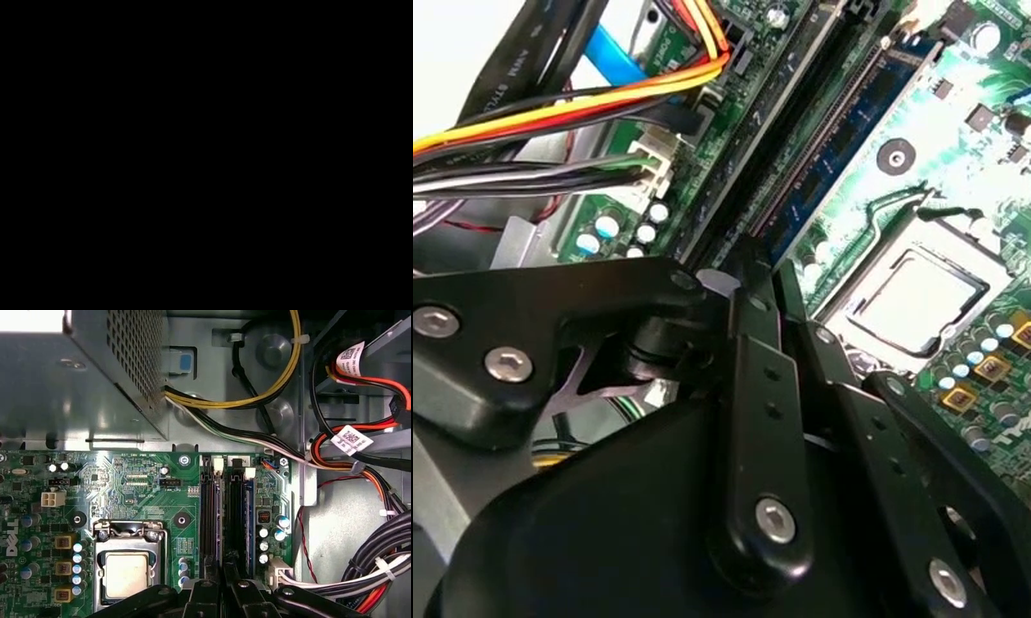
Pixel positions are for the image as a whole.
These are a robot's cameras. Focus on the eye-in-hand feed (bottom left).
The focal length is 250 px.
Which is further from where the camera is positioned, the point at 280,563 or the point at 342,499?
the point at 342,499

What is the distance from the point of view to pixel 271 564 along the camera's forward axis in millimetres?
169

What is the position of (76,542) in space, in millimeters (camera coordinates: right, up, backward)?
(-92, -54, -179)

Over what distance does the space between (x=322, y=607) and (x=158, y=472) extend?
0.428 ft

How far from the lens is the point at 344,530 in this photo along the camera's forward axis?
203 mm

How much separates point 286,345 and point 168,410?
4.20 inches

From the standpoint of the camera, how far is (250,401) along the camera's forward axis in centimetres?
15.9

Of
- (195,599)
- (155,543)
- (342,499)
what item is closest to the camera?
(195,599)

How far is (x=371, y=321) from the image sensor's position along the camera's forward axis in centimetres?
12.8

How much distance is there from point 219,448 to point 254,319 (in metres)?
0.106

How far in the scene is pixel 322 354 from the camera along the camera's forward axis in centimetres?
14.7

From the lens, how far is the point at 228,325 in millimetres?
200

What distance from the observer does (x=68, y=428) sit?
14.5cm

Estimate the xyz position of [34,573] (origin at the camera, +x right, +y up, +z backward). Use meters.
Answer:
(-0.122, -0.077, -0.179)

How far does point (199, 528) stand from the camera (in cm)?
16.2

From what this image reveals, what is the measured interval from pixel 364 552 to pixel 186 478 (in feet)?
0.392

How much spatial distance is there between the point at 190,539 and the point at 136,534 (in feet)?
0.126

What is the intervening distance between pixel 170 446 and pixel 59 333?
0.489ft

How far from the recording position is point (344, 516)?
0.203 metres

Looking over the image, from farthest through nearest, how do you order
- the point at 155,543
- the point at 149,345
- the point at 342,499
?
the point at 342,499
the point at 155,543
the point at 149,345

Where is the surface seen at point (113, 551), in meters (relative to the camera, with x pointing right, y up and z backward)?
(-0.065, -0.059, -0.178)

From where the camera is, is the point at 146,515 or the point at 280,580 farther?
the point at 146,515

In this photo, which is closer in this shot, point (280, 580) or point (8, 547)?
point (280, 580)
